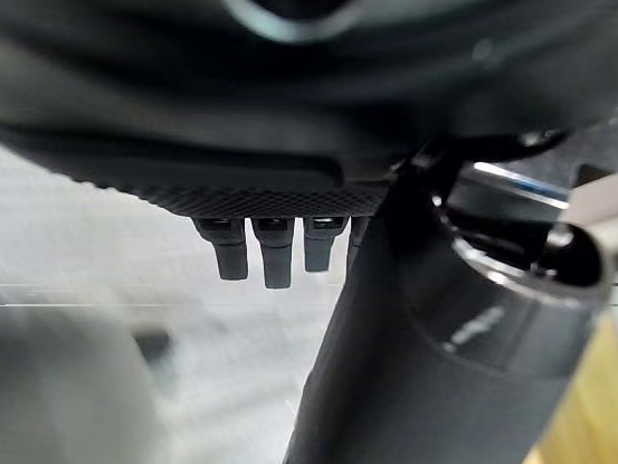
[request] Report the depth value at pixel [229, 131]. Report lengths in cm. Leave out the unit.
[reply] 5.8
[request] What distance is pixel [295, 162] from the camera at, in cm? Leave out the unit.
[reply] 6.4
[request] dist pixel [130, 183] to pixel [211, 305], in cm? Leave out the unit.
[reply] 53.1
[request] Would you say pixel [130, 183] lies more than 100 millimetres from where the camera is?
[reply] no
